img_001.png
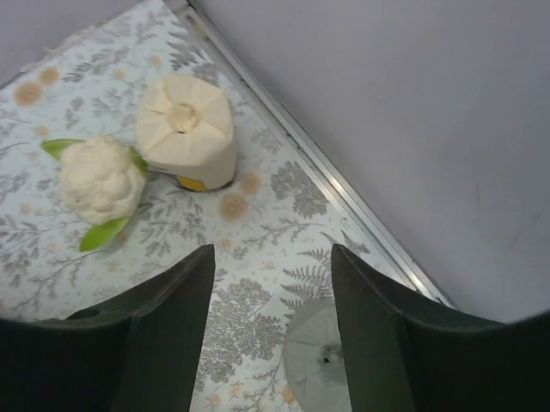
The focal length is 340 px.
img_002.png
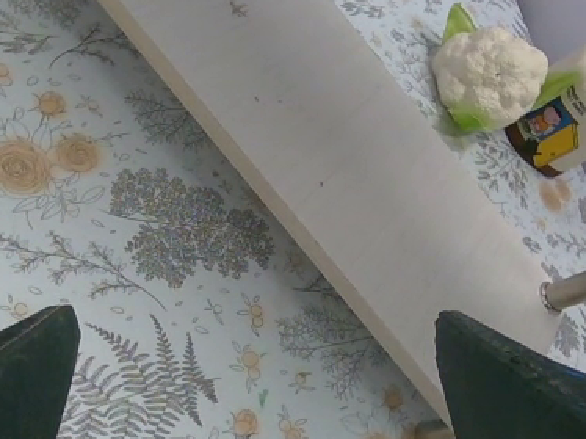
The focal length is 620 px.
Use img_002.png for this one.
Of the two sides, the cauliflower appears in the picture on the right.
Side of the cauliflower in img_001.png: left.
